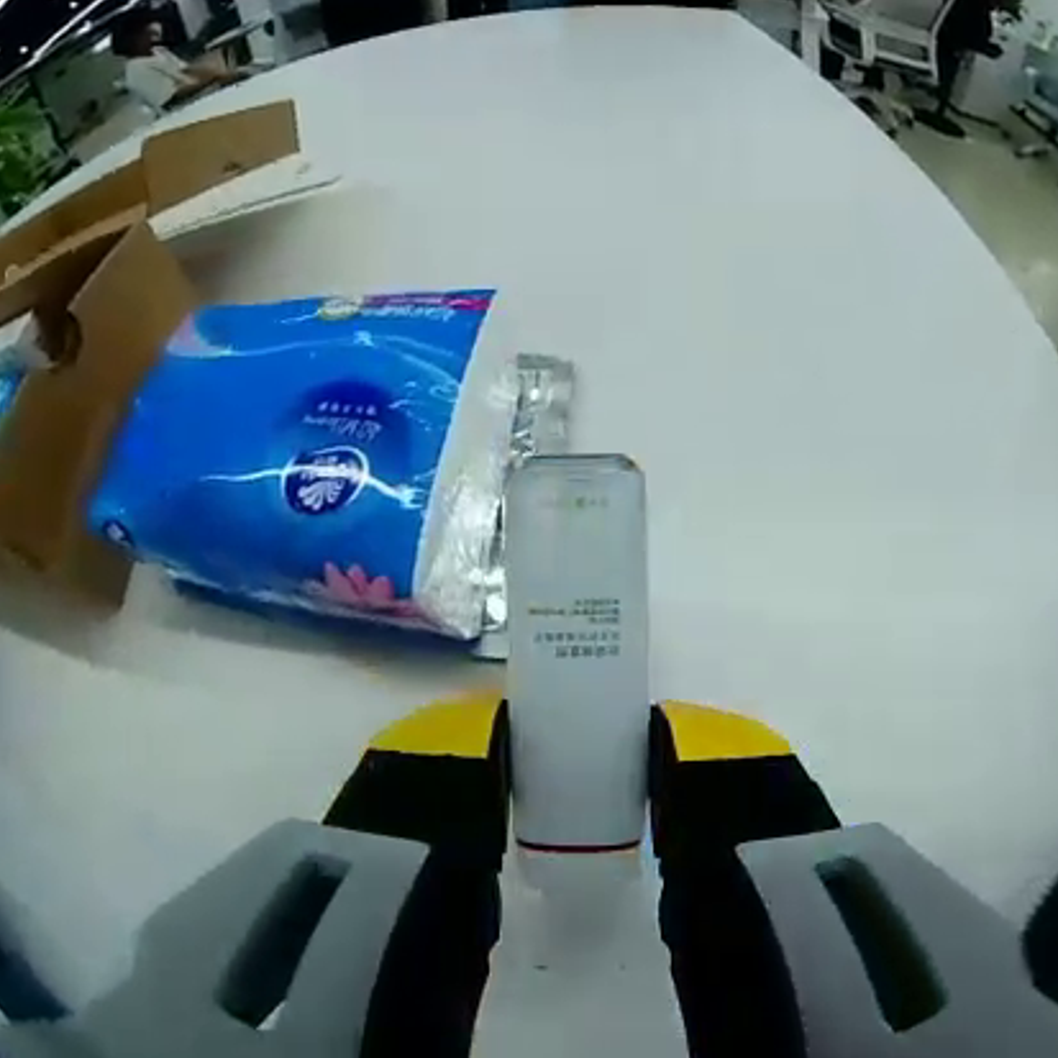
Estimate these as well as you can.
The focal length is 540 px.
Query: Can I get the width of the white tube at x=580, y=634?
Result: Around 27 millimetres, I'd say.
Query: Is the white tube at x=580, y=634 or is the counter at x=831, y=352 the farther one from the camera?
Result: The counter is deeper.
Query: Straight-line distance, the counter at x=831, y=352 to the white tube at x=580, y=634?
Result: About 180 millimetres, straight-line.
